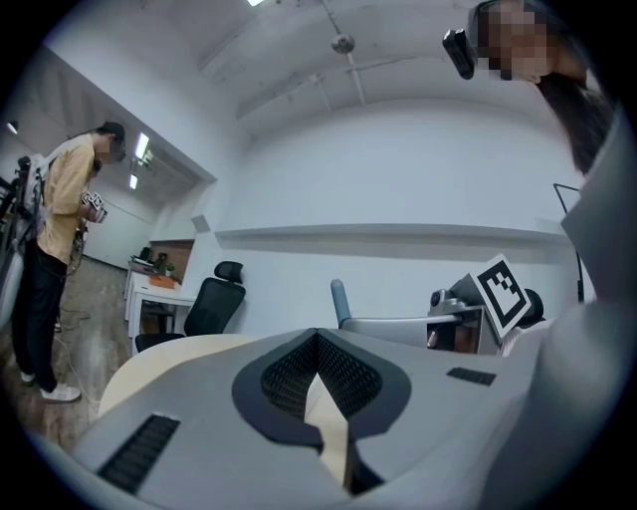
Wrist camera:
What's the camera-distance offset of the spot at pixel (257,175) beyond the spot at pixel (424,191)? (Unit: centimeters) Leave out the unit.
79

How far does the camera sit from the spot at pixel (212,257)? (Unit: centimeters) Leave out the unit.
157

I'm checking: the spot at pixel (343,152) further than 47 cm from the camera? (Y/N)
Y

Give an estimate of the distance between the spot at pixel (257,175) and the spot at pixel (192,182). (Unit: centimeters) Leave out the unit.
275

